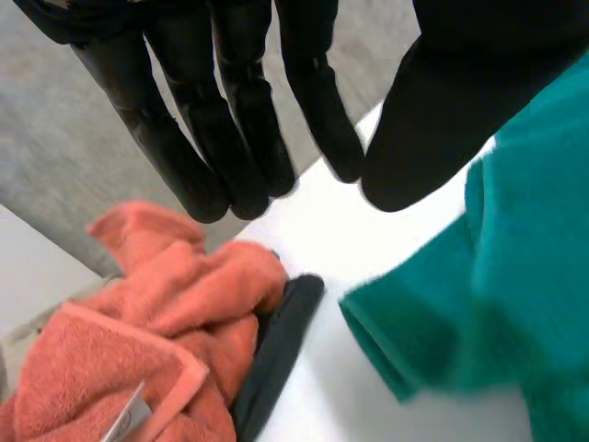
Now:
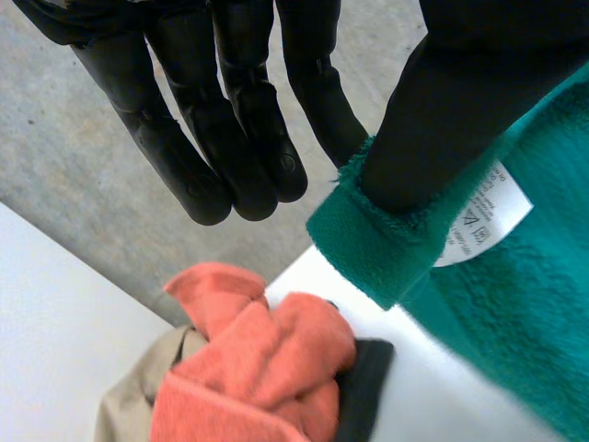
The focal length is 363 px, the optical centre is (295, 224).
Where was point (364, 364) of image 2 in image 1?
[289, 298]
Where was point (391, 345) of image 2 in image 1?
[321, 281]
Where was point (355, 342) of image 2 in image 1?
[286, 282]
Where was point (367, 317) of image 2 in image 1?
[306, 261]
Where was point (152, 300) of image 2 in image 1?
[94, 261]
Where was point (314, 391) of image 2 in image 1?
[228, 325]
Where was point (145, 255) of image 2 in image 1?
[87, 211]
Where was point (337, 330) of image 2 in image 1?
[265, 266]
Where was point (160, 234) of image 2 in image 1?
[102, 188]
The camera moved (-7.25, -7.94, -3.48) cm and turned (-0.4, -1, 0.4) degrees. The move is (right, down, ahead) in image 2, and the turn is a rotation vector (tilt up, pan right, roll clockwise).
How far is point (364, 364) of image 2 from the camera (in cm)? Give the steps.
Same point in image 1: (289, 298)
Lens distortion: small
With the camera's turn undone = (289, 298) rotated by (0.4, 1, -0.4) degrees = (296, 295)
Disparity in y = 295 - 364 = -69 px
Pixels from centre = 295 - 224 = 71 px
Depth = (focal length * move down - pixels from centre * move ahead) / disparity = (363 * (-7.94) - 71 * (-3.48)) / (-69) = (-2882.22 - (-247.08)) / (-69) = -2635.14 / (-69) = 38.2 cm
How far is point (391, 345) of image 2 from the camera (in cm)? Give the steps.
Same point in image 1: (321, 281)
Lens distortion: small
With the camera's turn undone = (321, 281) rotated by (0.4, 1, -0.4) degrees = (328, 278)
Disparity in y = 278 - 345 = -67 px
Pixels from centre = 278 - 224 = 54 px
Depth = (focal length * move down - pixels from centre * move ahead) / disparity = (363 * (-7.94) - 54 * (-3.48)) / (-67) = (-2882.22 - (-187.92)) / (-67) = -2694.3 / (-67) = 40.2 cm
